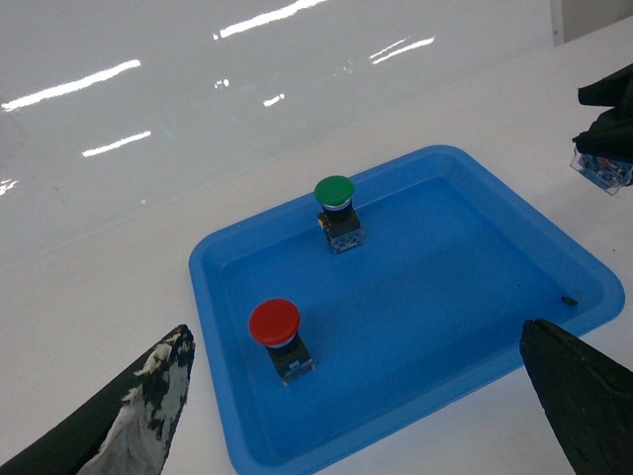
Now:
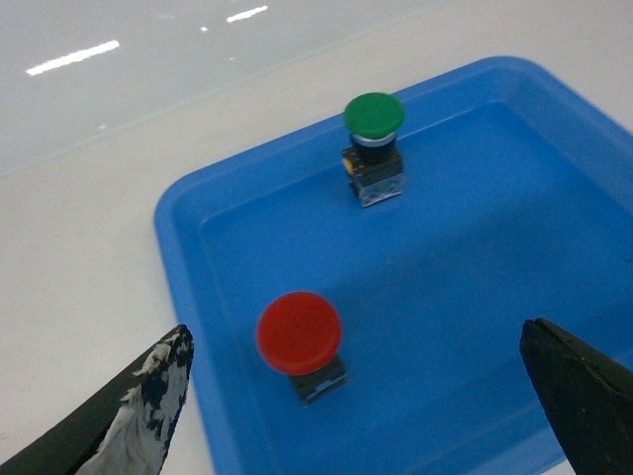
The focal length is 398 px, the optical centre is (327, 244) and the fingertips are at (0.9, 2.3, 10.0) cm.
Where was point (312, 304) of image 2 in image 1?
[284, 304]
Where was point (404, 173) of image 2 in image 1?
[361, 228]
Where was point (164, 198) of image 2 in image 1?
[196, 249]
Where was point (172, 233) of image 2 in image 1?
[201, 273]
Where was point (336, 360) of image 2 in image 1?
[302, 346]
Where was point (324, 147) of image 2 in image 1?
[309, 212]
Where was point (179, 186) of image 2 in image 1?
[206, 241]
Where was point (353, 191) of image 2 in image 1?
[328, 242]
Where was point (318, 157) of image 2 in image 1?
[305, 219]
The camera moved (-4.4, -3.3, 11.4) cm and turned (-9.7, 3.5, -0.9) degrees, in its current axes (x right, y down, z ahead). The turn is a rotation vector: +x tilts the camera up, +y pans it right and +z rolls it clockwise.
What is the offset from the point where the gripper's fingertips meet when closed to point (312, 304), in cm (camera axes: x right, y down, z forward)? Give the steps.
Match in image 1: (284, 304)
Lens distortion: small
Corrected for the turn = (284, 304) rotated by (9.7, -3.5, 0.9) degrees = (259, 236)
Parallax in y = 236 - 304 = -68 px
Pixels from centre = 236 - 244 = -8 px
Depth = (focal length * move down - pixels from centre * move ahead) / parallax = (398 * (-3.3) - (-8) * 11.4) / (-68) = (-1313.4 - (-91.2)) / (-68) = -1222.2 / (-68) = 18.0 cm
Right of the camera = (x - centre x) * depth / focal length = (312 - 327) * 18.0 / 398 = -0.7 cm
Down from the camera = (y - centre y) * depth / focal length = (304 - 244) * 18.0 / 398 = 2.7 cm
Offset = (right, down, depth) - fingertips = (-0.7, 2.7, 18.0) - (0.9, 2.3, 10.0) = (-1.6, 0.4, 8.0) cm
Between the fingers? no
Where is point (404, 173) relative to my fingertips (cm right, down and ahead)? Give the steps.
Match in image 1: (361, 228)
Lens distortion: small
Corrected for the turn = (361, 228) rotated by (9.7, -3.5, 0.9) degrees = (338, 160)
Parallax in x = 338 - 404 = -66 px
Pixels from centre = 338 - 327 = 11 px
Depth = (focal length * move right - pixels from centre * move ahead) / parallax = (398 * (-4.4) - 11 * 11.4) / (-66) = (-1751.2 - 125.4) / (-66) = -1876.6 / (-66) = 28.4 cm
Right of the camera = (x - centre x) * depth / focal length = (404 - 327) * 28.4 / 398 = 5.5 cm
Down from the camera = (y - centre y) * depth / focal length = (173 - 244) * 28.4 / 398 = -5.1 cm
Offset = (right, down, depth) - fingertips = (5.5, -5.1, 28.4) - (0.9, 2.3, 10.0) = (4.6, -7.4, 18.4) cm
Between the fingers? no
